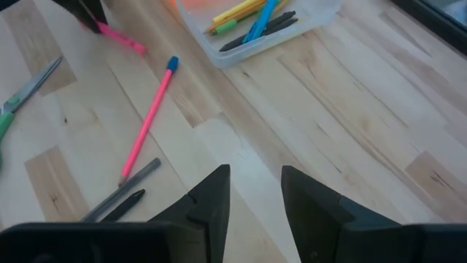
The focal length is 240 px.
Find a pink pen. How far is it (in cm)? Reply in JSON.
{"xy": [172, 65], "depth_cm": 31.9}
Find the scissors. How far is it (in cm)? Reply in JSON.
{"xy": [15, 101], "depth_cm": 28.9}
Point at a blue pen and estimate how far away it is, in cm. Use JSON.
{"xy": [258, 26], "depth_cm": 32.6}
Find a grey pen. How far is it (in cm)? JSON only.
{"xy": [141, 174], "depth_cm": 26.4}
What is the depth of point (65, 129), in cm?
28.2
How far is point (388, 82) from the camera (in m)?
0.331
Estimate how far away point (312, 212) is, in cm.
7.4
